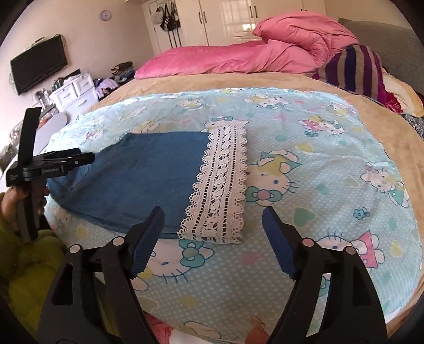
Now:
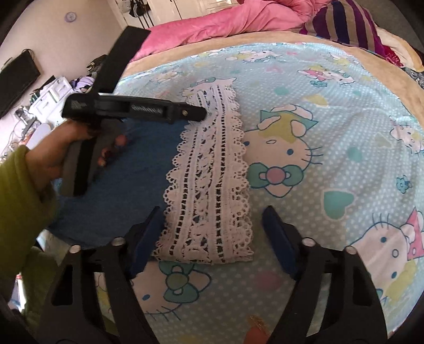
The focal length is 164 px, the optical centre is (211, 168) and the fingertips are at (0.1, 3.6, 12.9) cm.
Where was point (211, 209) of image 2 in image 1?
[221, 209]
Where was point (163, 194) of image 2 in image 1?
[189, 196]
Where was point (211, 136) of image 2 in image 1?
[225, 165]
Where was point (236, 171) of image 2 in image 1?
[238, 190]
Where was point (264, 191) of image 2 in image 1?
[254, 203]
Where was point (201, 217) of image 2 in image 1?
[214, 213]
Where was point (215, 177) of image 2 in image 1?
[225, 192]
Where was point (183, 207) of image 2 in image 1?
[202, 206]
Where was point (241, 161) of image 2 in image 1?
[242, 184]
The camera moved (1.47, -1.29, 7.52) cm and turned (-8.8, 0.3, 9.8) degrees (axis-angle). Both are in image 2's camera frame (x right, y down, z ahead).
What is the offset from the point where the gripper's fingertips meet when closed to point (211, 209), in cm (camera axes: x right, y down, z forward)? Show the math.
Match in image 1: (221, 209)
Lens distortion: small
Without the rotation = (221, 209) rotated by (8.8, -0.3, -9.8) degrees = (224, 181)
Parallax in y = 181 - 209 = -28 px
Pixels from centre = 181 - 168 = 13 px
Depth = (focal length * move down - pixels from centre * move ahead) / parallax = (164 * (-1.29) - 13 * 7.52) / (-28) = (-211.56 - 97.76) / (-28) = -309.32 / (-28) = 11.0 cm
Right of the camera = (x - centre x) * depth / focal length = (211 - 211) * 11.0 / 164 = 0.0 cm
Down from the camera = (y - centre y) * depth / focal length = (209 - 168) * 11.0 / 164 = 2.8 cm
From the fingertips = (right, down, depth) - fingertips = (0.0, 2.8, 11.0) - (0.1, 3.6, 12.9) = (-0.1, -0.8, -1.9) cm
Between the fingers? maybe
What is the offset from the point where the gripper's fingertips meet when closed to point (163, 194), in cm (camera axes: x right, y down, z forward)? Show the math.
Match in image 1: (189, 196)
Lens distortion: small
Without the rotation = (189, 196) rotated by (8.8, -0.3, -9.8) degrees = (191, 174)
Parallax in x = 191 - 163 = 28 px
Pixels from centre = 191 - 211 = -20 px
Depth = (focal length * move right - pixels from centre * move ahead) / parallax = (164 * 1.47 - (-20) * 7.52) / 28 = (241.08 - (-150.4)) / 28 = 391.48 / 28 = 14.0 cm
Right of the camera: about -4.3 cm
Down from the camera: about 2.2 cm
From the fingertips = (right, down, depth) - fingertips = (-4.3, 2.2, 14.0) - (0.1, 3.6, 12.9) = (-4.4, -1.4, 1.1) cm
Between the fingers? maybe
